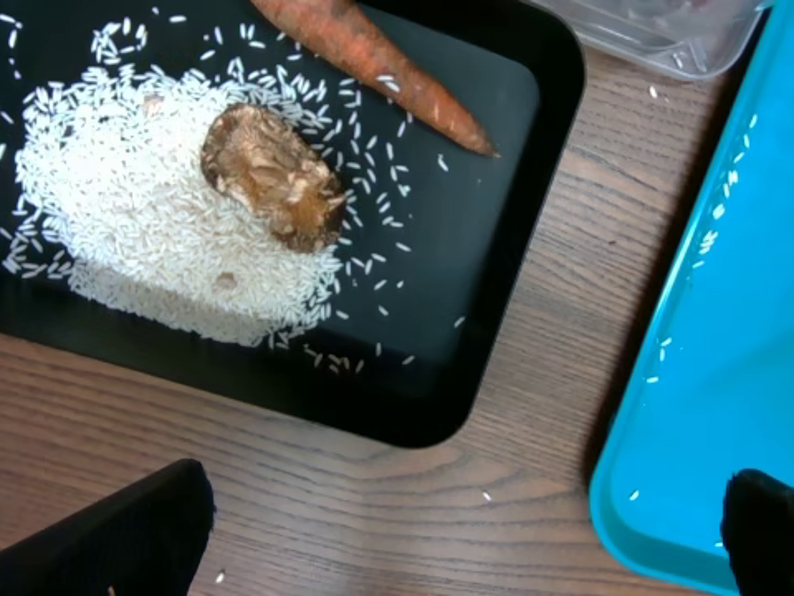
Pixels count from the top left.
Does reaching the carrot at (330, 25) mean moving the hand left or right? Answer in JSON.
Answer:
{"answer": "left"}
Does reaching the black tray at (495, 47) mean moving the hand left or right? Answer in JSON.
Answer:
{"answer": "right"}
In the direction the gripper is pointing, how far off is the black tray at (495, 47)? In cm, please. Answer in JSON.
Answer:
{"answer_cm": 19.3}
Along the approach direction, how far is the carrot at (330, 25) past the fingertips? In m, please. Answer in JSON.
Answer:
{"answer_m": 0.172}
